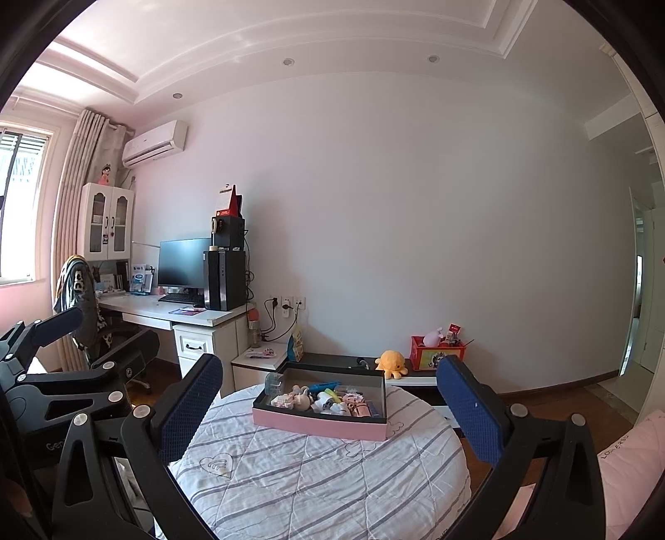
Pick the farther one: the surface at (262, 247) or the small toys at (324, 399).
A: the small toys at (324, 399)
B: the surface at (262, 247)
B: the surface at (262, 247)

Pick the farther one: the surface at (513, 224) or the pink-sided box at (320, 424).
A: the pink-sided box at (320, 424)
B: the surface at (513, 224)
B: the surface at (513, 224)

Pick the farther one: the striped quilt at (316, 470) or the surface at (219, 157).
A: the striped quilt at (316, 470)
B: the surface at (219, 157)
B: the surface at (219, 157)

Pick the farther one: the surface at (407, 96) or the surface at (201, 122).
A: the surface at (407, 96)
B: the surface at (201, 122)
B: the surface at (201, 122)

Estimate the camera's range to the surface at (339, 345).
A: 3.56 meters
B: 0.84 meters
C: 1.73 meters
C: 1.73 meters

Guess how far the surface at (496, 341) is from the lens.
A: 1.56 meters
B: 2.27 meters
A: 1.56 meters

